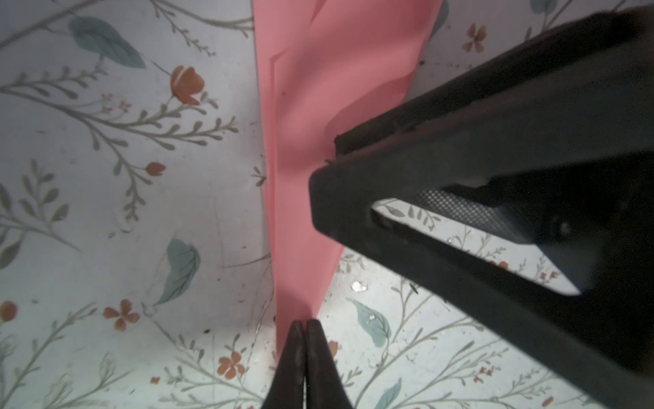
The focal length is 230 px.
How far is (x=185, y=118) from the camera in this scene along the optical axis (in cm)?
8.3

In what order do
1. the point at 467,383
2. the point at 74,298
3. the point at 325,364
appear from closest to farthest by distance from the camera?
1. the point at 325,364
2. the point at 74,298
3. the point at 467,383

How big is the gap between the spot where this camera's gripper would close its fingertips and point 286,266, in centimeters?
2.7

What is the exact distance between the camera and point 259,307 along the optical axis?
101mm

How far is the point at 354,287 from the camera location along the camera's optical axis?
0.106 meters

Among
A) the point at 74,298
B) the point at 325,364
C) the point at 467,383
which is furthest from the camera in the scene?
the point at 467,383

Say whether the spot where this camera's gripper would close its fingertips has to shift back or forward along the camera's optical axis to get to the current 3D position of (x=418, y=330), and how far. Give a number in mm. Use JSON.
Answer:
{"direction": "forward", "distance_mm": 22}

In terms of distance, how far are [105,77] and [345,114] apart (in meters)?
0.085

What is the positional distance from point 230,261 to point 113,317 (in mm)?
51

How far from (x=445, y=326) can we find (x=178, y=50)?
16.4cm

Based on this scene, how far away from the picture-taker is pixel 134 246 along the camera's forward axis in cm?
8.8

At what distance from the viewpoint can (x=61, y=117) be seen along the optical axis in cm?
7.7

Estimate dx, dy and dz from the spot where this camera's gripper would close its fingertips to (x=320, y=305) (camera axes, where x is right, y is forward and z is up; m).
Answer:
(0.006, 0.009, 0.008)

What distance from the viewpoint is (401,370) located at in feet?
0.389

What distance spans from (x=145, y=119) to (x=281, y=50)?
0.176 ft

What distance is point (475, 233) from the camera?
11.1 centimetres

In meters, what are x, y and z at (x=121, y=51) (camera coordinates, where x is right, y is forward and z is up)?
(-0.063, 0.077, 0.048)

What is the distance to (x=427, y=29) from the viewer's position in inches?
3.46

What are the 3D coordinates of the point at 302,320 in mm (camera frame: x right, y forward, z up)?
(-2, 102, -49)

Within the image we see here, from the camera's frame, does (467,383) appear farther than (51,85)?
Yes

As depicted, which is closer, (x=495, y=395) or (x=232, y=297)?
(x=232, y=297)

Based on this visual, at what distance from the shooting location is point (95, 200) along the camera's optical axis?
0.084 m

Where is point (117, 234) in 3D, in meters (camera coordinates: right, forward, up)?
(-0.072, 0.087, -0.011)

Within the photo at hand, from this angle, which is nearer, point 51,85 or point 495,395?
point 51,85

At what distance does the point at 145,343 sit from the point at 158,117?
0.086 meters

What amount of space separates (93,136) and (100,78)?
0.060ft

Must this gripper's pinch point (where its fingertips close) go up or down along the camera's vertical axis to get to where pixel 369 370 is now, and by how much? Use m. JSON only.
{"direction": "down", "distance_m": 0.029}
